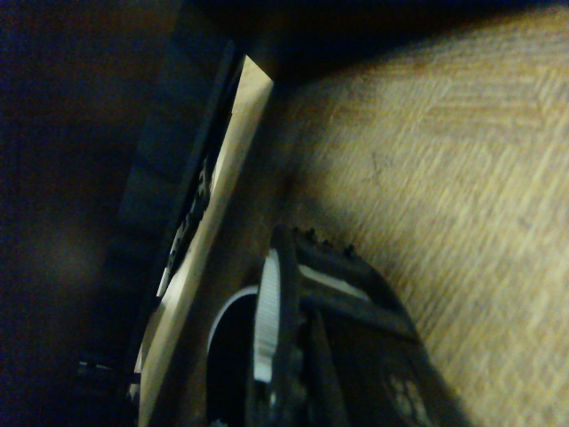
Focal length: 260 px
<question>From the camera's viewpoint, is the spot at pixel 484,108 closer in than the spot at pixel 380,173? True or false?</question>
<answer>true</answer>
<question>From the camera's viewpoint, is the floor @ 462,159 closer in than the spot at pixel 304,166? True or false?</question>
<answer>true</answer>
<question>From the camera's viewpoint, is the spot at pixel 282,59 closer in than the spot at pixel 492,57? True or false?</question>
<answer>false</answer>
